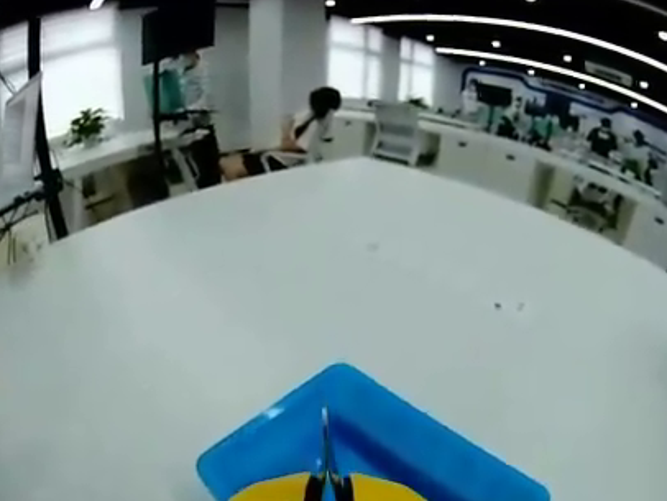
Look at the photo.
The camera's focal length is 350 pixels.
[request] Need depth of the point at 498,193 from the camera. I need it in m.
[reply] 2.354 m
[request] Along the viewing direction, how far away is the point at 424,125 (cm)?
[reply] 278.1 cm
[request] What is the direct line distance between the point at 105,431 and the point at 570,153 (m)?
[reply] 5.473 m
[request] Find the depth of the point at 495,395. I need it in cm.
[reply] 26.4 cm
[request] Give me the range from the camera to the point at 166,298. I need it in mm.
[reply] 376 mm
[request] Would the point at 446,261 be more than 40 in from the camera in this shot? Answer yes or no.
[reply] no
